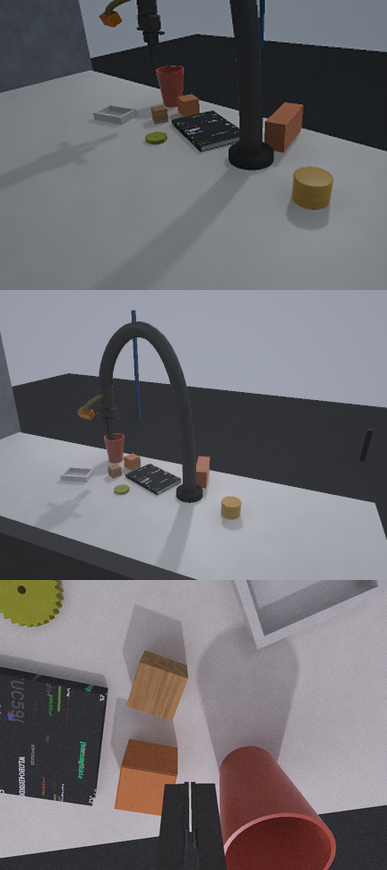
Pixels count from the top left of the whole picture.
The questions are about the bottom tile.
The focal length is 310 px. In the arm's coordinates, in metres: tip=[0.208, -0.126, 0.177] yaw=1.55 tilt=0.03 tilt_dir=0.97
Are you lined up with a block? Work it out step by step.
Block: at (157, 686)
Going straight down, the gripper lands at: (185, 691)
Gap right in the image ≈ -0.019 m
Gap up in the image ≈ 0.018 m
Image right, in the arm's axes = (cos(yaw), sin(yaw)) = (cos(1.55), sin(1.55)) = (0.021, 1.000)
Image up, in the arm's axes = (-sin(yaw), cos(yaw)) = (-1.000, 0.021)
Move = gap right × image right + gap up × image up = -0.019 × (0.021, 1.000) + 0.018 × (-1.000, 0.021) = (-0.018, -0.019) m
New position = tip + move = (0.208, -0.126) + (-0.018, -0.019) = (0.190, -0.145) m
Distance to move = √((-0.018)² + (-0.019)²) = 0.026 m
Lined up (within 0.02 m)? 0.026 ≥ 0.02, so no
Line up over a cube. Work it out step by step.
Cube: at (146, 776)
Going straight down, the gripper lands at: (185, 691)
Gap right in the image ≈ -0.032 m
Gap up in the image ≈ -0.055 m
Image right, in the arm's axes = (cos(yaw), sin(yaw)) = (cos(1.55), sin(1.55)) = (0.021, 1.000)
Image up, in the arm's axes = (-sin(yaw), cos(yaw)) = (-1.000, 0.021)
Move = gap right × image right + gap up × image up = -0.032 × (0.021, 1.000) + (-0.055) × (-1.000, 0.021) = (0.054, -0.033) m
New position = tip + move = (0.208, -0.126) + (0.054, -0.033) = (0.262, -0.159) m
Distance to move = √(0.054² + (-0.033)²) = 0.063 m
Lined up before the move (within 0.02 m)? 0.063 ≥ 0.02, so no
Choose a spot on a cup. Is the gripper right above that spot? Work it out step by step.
Cup: at (263, 799)
Going straight down, the gripper lands at: (185, 691)
Gap right in the image ≈ 0.051 m
Gap up in the image ≈ -0.047 m
Image right, in the arm's axes = (cos(yaw), sin(yaw)) = (cos(1.55), sin(1.55)) = (0.021, 1.000)
Image up, in the arm's axes = (-sin(yaw), cos(yaw)) = (-1.000, 0.021)
Move = gap right × image right + gap up × image up = 0.051 × (0.021, 1.000) + (-0.047) × (-1.000, 0.021) = (0.048, 0.050) m
New position = tip + move = (0.208, -0.126) + (0.048, 0.050) = (0.256, -0.076) m
Distance to move = √(0.048² + 0.050²) = 0.069 m
Lined up (within 0.02 m)? 0.069 ≥ 0.02, so no
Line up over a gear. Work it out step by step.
Gear: at (31, 601)
Going straight down, the gripper lands at: (185, 691)
Gap right in the image ≈ -0.107 m
Gap up in the image ≈ 0.073 m
Image right, in the arm's axes = (cos(yaw), sin(yaw)) = (cos(1.55), sin(1.55)) = (0.021, 1.000)
Image up, in the arm's axes = (-sin(yaw), cos(yaw)) = (-1.000, 0.021)
Move = gap right × image right + gap up × image up = -0.107 × (0.021, 1.000) + 0.073 × (-1.000, 0.021) = (-0.075, -0.105) m
New position = tip + move = (0.208, -0.126) + (-0.075, -0.105) = (0.133, -0.231) m
Distance to move = √((-0.075)² + (-0.105)²) = 0.129 m
Lined up before the move (within 0.02 m)? 0.129 ≥ 0.02, so no
